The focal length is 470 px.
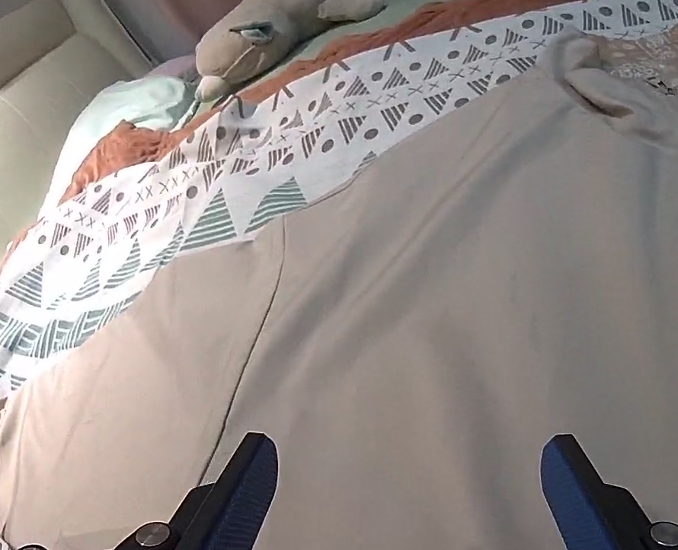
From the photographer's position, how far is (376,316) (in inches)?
9.84

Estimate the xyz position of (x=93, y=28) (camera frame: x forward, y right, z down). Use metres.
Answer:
(1.272, -0.816, -0.805)

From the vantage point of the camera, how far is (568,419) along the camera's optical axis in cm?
16.5

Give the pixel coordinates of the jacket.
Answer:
[530,279]

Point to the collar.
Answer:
(652, 73)

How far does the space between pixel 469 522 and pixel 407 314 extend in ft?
0.369

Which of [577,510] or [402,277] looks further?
[402,277]

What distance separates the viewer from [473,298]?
22.8 cm

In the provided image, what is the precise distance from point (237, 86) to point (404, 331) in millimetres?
755

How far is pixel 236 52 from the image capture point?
0.813 metres

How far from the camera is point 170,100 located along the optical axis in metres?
0.898

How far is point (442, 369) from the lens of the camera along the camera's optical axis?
0.210 metres

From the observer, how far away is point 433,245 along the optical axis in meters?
0.263

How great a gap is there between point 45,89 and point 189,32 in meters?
0.510

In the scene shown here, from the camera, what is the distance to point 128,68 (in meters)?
1.360

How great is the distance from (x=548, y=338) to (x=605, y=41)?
307 mm

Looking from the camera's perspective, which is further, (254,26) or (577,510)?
(254,26)

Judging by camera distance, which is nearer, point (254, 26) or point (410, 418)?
point (410, 418)

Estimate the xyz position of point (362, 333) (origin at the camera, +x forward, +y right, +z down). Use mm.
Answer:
(247, 12, 30)
